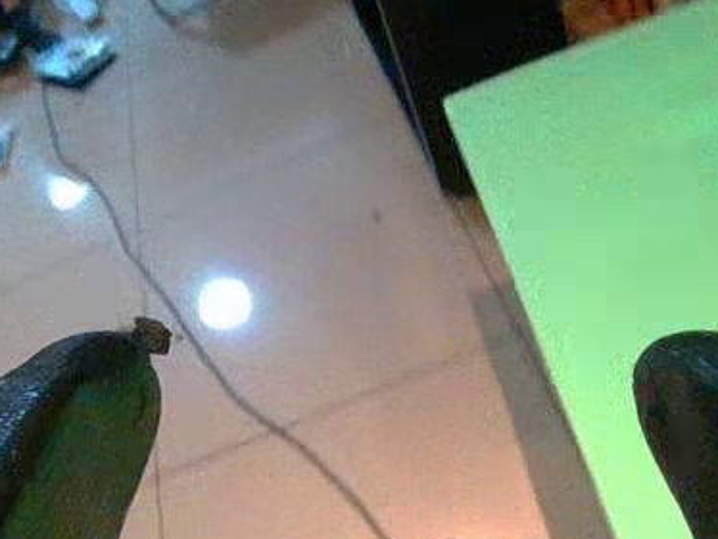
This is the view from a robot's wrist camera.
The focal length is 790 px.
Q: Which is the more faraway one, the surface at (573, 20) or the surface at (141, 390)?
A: The surface at (573, 20).
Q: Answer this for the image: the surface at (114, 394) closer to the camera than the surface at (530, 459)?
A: Yes.
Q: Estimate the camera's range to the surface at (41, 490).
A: 67 millimeters.
